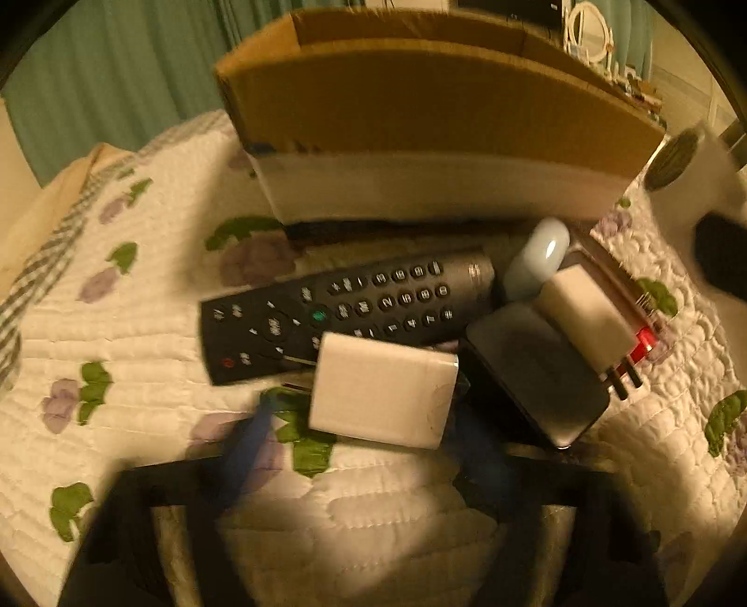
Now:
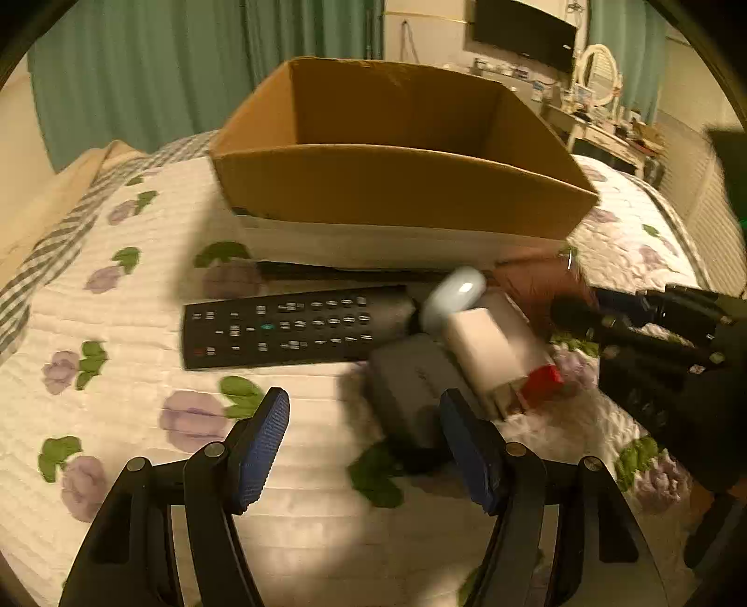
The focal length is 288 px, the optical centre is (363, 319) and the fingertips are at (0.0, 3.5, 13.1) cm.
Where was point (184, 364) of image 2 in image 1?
[211, 378]
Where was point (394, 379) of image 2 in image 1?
[501, 363]
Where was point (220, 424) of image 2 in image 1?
[274, 452]
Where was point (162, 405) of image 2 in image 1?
[189, 434]
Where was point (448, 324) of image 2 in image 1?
[548, 289]
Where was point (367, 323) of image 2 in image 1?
[446, 297]
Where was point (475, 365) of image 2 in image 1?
[587, 335]
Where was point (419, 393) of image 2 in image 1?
[535, 376]
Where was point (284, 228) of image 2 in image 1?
[322, 166]
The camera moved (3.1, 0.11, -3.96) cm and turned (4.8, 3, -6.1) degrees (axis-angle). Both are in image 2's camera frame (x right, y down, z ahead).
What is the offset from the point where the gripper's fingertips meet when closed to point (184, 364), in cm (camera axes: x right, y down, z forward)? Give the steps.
Same point in image 1: (211, 378)
Lens distortion: too large to triangulate
Depth by eye ≈ 15.6 cm
Right of the camera ≈ -11.4 cm
Down from the camera ≈ 2.8 cm
Offset = (right, down, depth) - fingertips = (-11.4, 2.8, 15.6) - (0.0, 3.5, 13.1) = (-11.4, -0.7, 2.5) cm
Between the fingers? no
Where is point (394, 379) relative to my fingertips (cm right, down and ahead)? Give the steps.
Same point in image 1: (501, 363)
Lens distortion: too large to triangulate
Depth by eye ≈ 13.9 cm
Right of the camera = (x - centre x) × depth / focal length = (394 - 363) × 13.9 / 288 = 1.5 cm
Down from the camera = (y - centre y) × depth / focal length = (379 - 319) × 13.9 / 288 = 2.9 cm
Offset = (right, down, depth) - fingertips = (1.5, 2.9, 13.9) - (0.0, 3.5, 13.1) = (1.5, -0.6, 0.8) cm
Between the fingers? maybe
